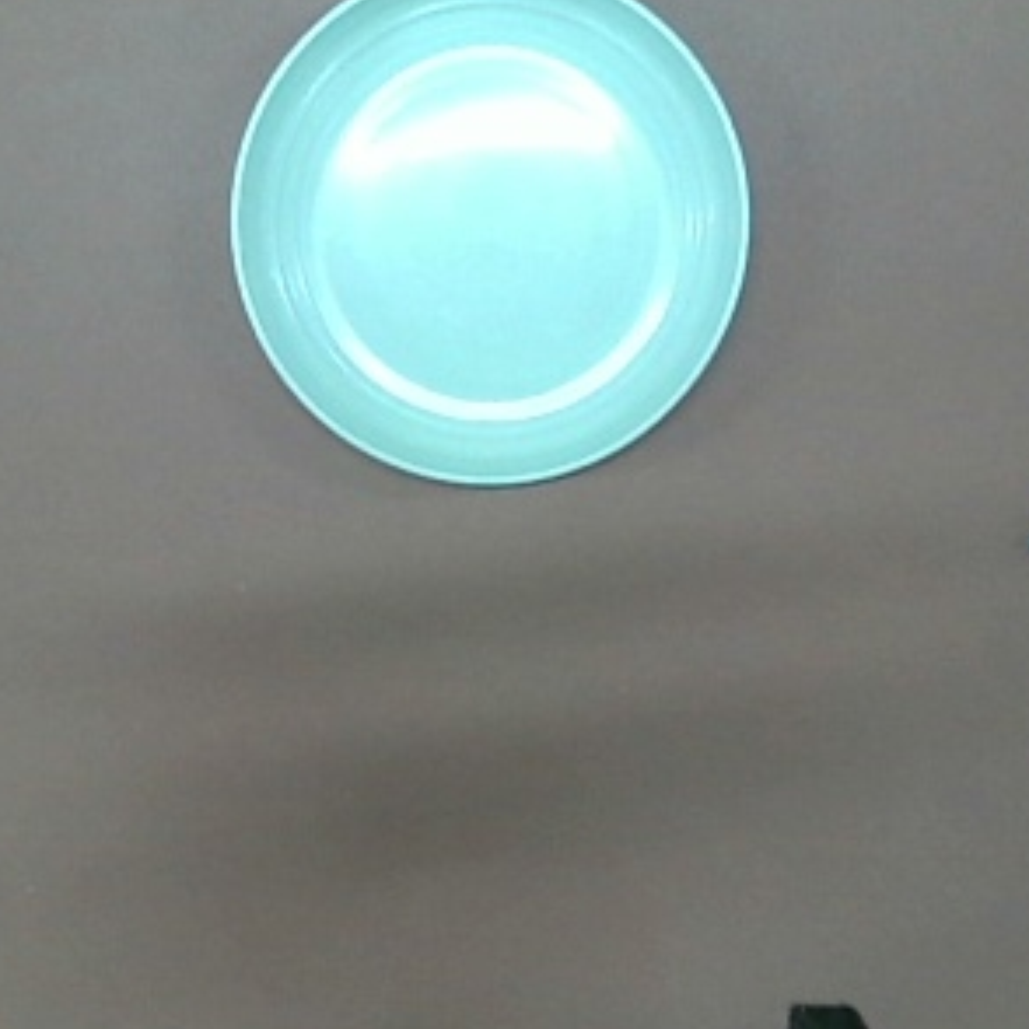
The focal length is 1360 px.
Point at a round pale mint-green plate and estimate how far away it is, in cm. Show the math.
Pixel: (491, 166)
Edges: (306, 404), (675, 35)
Apparent size = sqrt((675 - 306)^2 + (404 - 35)^2) = 522 px
Physical size ≈ 19.7 cm
Distance = focal length * physical size / apparent size = 1360 * 19.7 / 522 = 51.3 cm
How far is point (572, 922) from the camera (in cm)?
59.5
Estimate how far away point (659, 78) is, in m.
0.514
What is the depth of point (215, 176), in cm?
53.7
